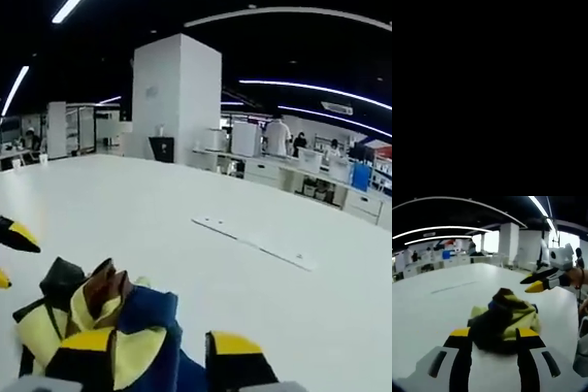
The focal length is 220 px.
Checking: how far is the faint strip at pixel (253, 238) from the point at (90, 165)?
45.1 in
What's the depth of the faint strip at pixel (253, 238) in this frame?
18.0 in
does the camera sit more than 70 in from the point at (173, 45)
yes
